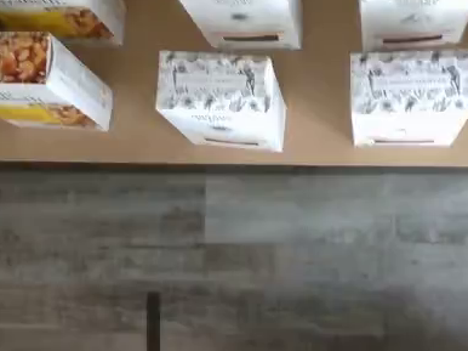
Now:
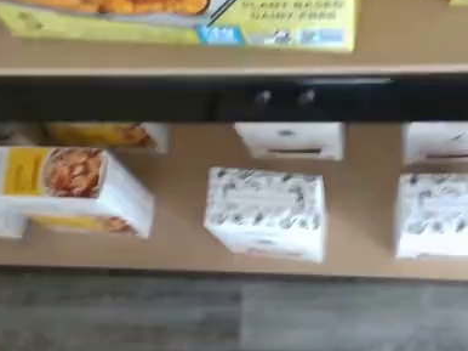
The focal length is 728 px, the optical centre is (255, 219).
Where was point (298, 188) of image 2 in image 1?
[248, 70]
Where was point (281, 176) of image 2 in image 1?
[231, 58]
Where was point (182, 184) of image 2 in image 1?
[141, 75]
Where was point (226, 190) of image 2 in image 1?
[176, 73]
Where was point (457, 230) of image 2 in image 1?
[406, 108]
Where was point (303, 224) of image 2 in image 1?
[254, 106]
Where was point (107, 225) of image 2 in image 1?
[62, 115]
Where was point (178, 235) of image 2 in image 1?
[139, 127]
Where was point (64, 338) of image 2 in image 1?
[32, 233]
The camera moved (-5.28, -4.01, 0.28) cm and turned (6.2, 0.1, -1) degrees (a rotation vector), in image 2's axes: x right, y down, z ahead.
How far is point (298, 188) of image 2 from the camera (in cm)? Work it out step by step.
Same point in image 1: (248, 70)
Lens distortion: small
Without the rotation = (248, 70) rotated by (-6.2, -0.1, 1) degrees = (249, 150)
Disparity in x = 249 - 298 = -49 px
Pixels from centre = 249 - 255 = -6 px
Depth = (focal length * move right - pixels from centre * move ahead) / disparity = (728 * (-5.28) - (-6) * 0.28) / (-49) = (-3843.84 - (-1.68)) / (-49) = -3842.16 / (-49) = 78.4 cm
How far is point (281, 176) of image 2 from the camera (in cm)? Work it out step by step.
Same point in image 1: (231, 58)
Lens distortion: small
Without the rotation = (231, 58) rotated by (-6.2, -0.1, 1) degrees = (232, 139)
Disparity in x = 232 - 281 = -49 px
Pixels from centre = 232 - 255 = -23 px
Depth = (focal length * move right - pixels from centre * move ahead) / disparity = (728 * (-5.28) - (-23) * 0.28) / (-49) = (-3843.84 - (-6.44)) / (-49) = -3837.4 / (-49) = 78.3 cm
